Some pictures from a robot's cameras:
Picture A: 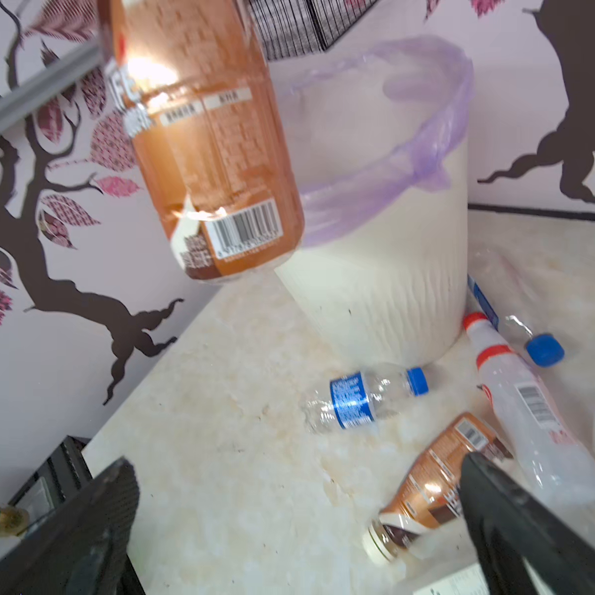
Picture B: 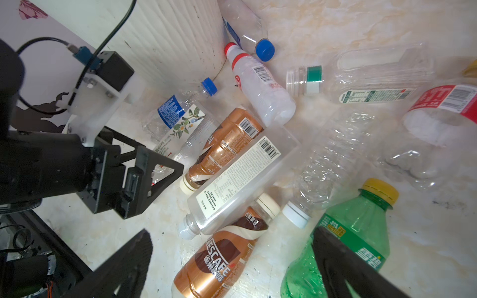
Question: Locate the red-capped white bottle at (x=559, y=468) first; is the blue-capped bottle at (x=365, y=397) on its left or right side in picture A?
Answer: left

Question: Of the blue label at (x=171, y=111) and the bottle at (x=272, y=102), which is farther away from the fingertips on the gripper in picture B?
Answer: the blue label

